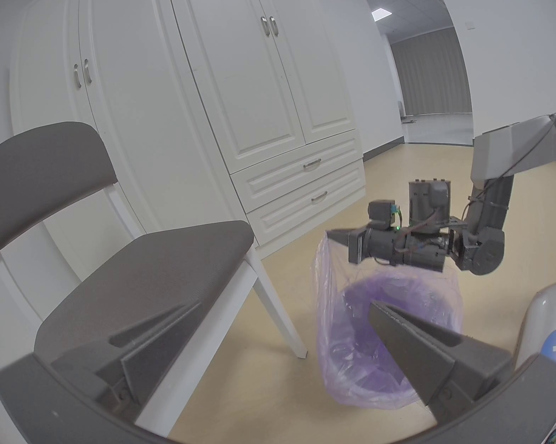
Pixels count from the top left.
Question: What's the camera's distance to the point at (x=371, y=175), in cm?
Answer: 143.5

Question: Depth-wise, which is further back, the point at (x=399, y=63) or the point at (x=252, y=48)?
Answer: point at (x=399, y=63)

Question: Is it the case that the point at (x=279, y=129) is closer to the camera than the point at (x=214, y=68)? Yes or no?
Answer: no

